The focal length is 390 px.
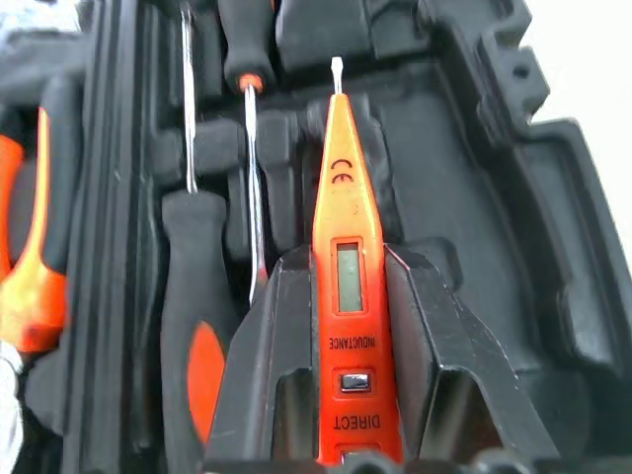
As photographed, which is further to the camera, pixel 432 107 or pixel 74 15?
pixel 74 15

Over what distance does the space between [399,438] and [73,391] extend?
95 millimetres

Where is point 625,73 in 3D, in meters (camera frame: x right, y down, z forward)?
(0.114, -0.061, 0.142)

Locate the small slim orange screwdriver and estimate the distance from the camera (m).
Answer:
(341,197), 0.094 m

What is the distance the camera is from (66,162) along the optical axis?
0.138 meters

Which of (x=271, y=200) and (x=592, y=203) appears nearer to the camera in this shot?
(x=592, y=203)

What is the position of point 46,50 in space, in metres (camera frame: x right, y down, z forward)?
(-0.120, -0.083, 0.169)

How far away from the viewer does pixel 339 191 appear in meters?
0.095

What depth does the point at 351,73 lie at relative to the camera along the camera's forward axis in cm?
15.1

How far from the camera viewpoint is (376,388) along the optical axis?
78mm

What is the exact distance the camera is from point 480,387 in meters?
0.056

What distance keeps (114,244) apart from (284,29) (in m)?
0.101

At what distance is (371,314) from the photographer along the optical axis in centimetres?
8.2

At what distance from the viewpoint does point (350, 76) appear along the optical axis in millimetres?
151

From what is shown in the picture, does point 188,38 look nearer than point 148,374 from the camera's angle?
No

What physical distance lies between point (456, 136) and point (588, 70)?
6.0 cm

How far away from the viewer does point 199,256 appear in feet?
0.400

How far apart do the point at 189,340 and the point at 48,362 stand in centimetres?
4.8
